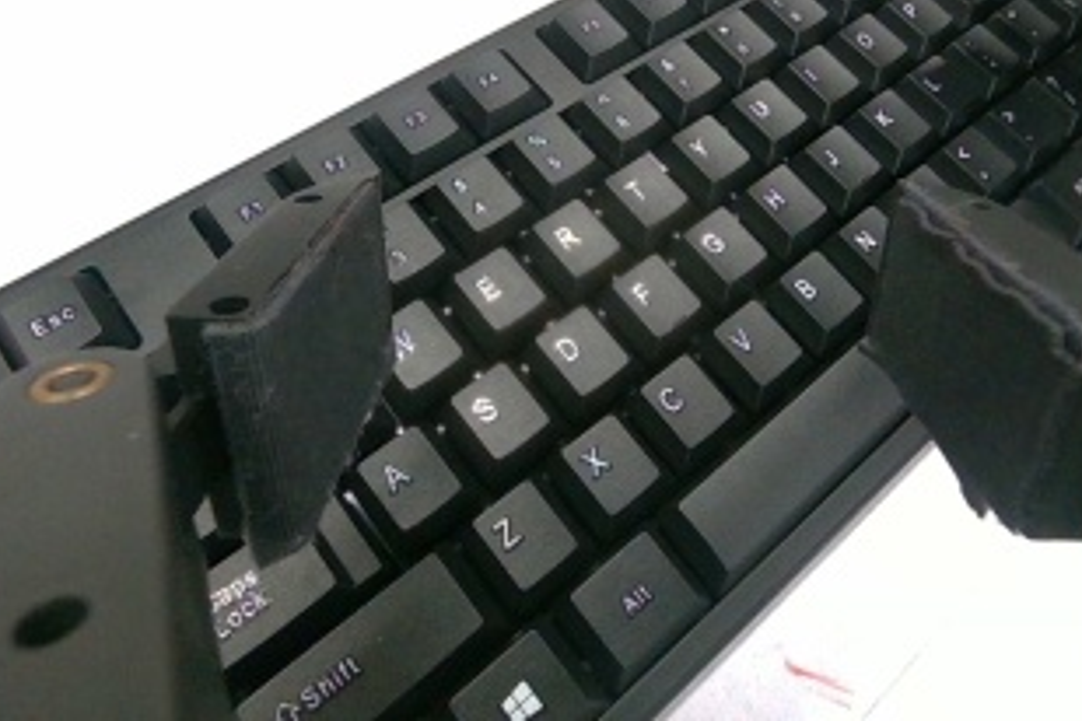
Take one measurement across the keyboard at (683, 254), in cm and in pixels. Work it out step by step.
Actual size ≈ 13.1 cm
Edges: (554, 5), (832, 539)
Size in pixels = √((832 - 554)² + (539 - 5)²) = 602 px
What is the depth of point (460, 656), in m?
0.12
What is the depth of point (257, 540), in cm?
8.0
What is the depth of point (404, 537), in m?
0.12
